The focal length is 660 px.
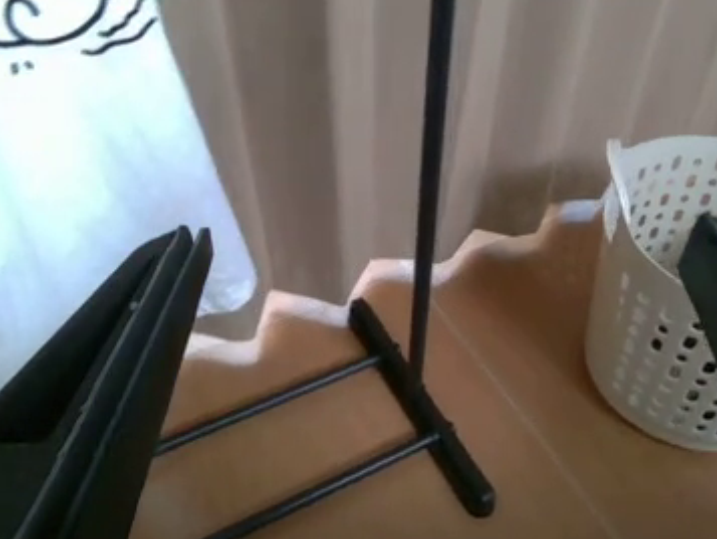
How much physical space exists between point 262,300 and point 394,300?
0.232 m

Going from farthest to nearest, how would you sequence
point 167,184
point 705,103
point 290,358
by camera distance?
point 705,103, point 290,358, point 167,184

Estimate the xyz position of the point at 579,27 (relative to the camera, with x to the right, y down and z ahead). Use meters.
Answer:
(0.322, -0.354, 0.949)

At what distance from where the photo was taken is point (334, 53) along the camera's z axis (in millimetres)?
808

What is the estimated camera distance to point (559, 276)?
121.0 cm

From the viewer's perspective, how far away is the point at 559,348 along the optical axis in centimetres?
109.2

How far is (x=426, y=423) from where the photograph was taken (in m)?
0.964

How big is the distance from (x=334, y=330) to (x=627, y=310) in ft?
1.602

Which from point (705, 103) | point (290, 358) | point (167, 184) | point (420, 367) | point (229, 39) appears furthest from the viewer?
point (705, 103)

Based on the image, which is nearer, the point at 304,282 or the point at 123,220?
the point at 123,220

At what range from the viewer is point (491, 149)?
1.114 m

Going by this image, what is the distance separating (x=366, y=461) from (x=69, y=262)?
52.9 cm

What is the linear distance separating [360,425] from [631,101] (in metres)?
0.735

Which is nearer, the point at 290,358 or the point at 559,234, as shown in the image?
the point at 290,358

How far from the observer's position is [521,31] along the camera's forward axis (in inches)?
37.69

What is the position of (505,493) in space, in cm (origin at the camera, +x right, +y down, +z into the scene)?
(20.5, 31.3, 91.5)

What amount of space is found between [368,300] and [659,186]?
513 millimetres

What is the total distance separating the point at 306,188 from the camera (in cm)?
96.2

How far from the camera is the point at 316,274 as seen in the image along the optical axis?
1.089m

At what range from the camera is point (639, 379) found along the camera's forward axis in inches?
35.02

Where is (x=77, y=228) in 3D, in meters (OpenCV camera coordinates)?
(-0.238, -0.035, 0.573)

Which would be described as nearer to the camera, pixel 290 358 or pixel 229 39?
pixel 229 39

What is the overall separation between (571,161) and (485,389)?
0.475 m
